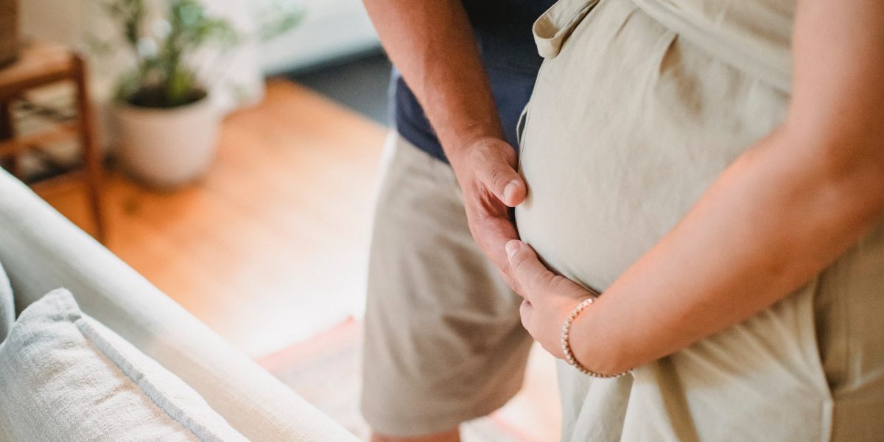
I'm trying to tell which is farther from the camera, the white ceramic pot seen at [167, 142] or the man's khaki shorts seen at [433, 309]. The white ceramic pot.
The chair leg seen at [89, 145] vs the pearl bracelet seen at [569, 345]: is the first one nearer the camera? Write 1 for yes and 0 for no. 0
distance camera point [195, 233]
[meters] Approximately 2.836 m.
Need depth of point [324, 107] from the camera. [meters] Approximately 3.490 m.
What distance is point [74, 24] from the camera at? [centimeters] Approximately 297.8 cm.
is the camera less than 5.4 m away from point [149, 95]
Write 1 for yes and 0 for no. 1
